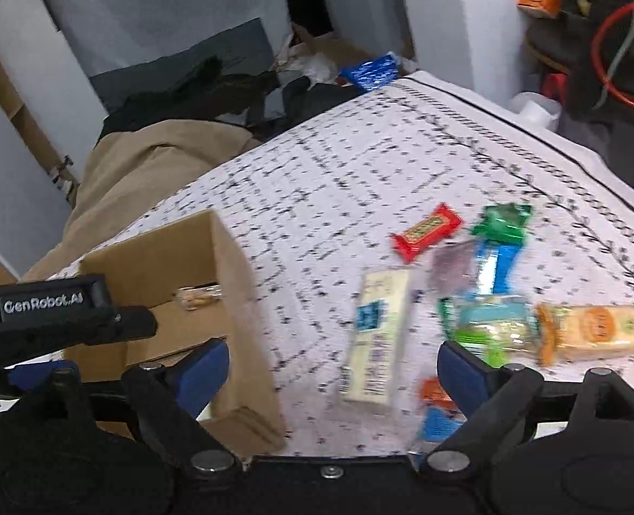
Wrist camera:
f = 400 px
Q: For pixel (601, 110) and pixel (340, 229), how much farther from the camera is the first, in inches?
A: 7.6 inches
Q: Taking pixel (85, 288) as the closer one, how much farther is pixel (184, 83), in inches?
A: 56.0 inches
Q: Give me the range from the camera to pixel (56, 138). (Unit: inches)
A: 61.5 inches
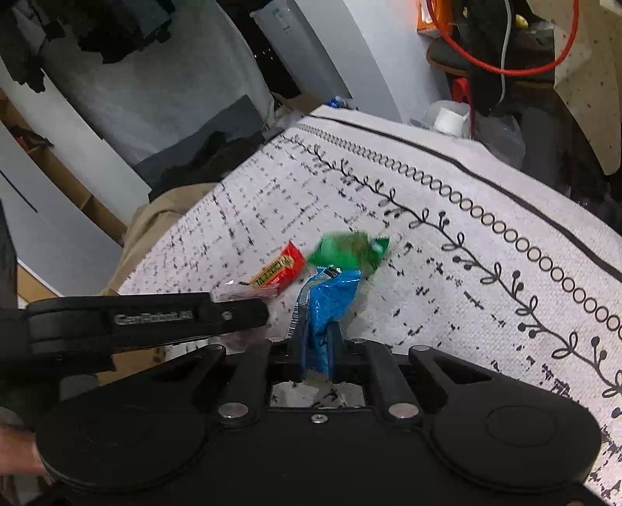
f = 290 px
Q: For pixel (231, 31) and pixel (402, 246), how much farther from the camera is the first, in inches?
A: 45.6 inches
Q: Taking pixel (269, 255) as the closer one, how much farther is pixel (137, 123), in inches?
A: 45.5 inches
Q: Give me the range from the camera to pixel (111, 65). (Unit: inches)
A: 44.6 inches
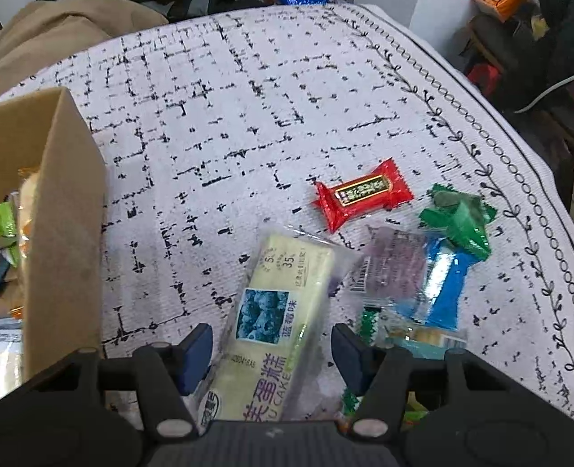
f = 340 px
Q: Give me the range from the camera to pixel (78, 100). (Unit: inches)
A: 10.3 inches
